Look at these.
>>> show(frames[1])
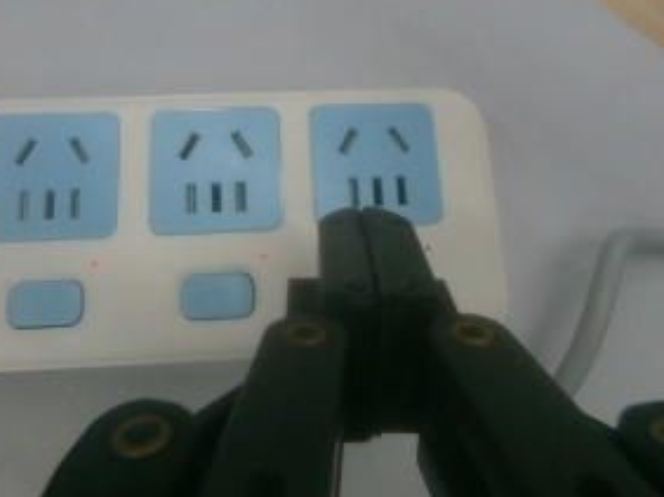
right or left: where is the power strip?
left
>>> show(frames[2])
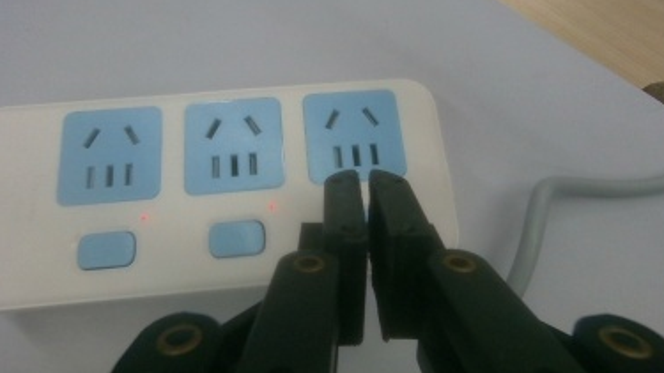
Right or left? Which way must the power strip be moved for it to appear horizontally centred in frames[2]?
right
